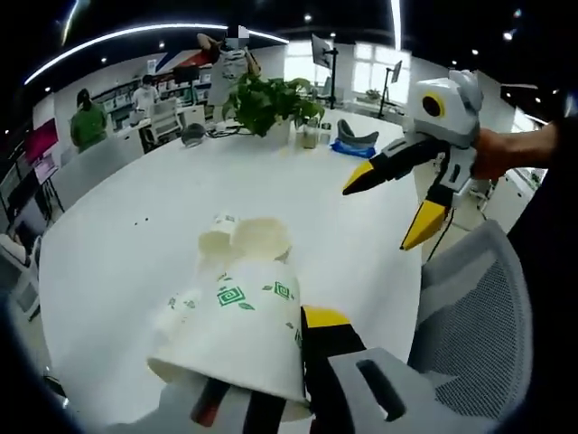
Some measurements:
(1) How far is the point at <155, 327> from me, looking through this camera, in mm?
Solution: 199 mm
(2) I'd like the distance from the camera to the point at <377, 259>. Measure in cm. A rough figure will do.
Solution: 33 cm
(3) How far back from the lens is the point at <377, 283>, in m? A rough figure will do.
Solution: 0.29 m
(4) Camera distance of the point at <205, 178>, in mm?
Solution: 533 mm
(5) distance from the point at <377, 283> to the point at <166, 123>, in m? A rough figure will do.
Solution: 2.97 m
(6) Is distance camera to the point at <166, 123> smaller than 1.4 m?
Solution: No
